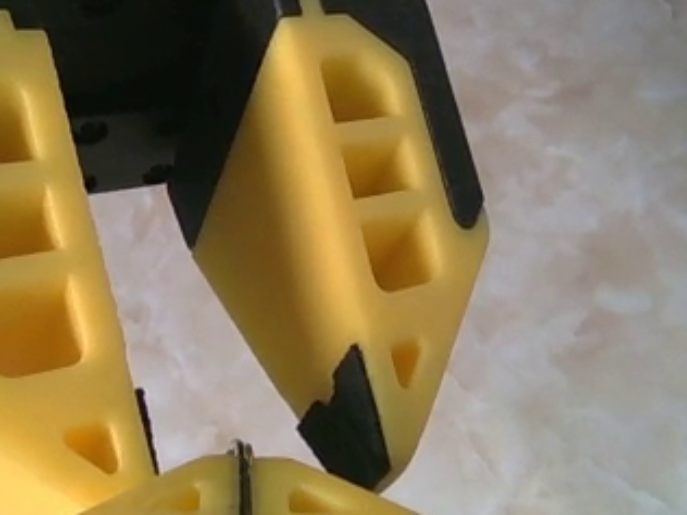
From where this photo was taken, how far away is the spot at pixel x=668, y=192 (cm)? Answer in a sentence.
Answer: The spot at pixel x=668, y=192 is at a depth of 47.1 centimetres.
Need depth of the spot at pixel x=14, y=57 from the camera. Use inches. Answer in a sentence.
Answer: Looking through the camera, the spot at pixel x=14, y=57 is about 3.8 inches away.
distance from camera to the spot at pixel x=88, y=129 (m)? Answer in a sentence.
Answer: From the viewpoint of this photo, the spot at pixel x=88, y=129 is 0.145 metres away.
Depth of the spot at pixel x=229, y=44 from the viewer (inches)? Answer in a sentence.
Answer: Measured from the camera, the spot at pixel x=229, y=44 is 5.2 inches away.
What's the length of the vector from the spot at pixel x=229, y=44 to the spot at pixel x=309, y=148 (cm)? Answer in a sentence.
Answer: A straight line from the spot at pixel x=229, y=44 to the spot at pixel x=309, y=148 would be 2.9 centimetres long.
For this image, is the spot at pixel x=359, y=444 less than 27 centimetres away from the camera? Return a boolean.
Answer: True
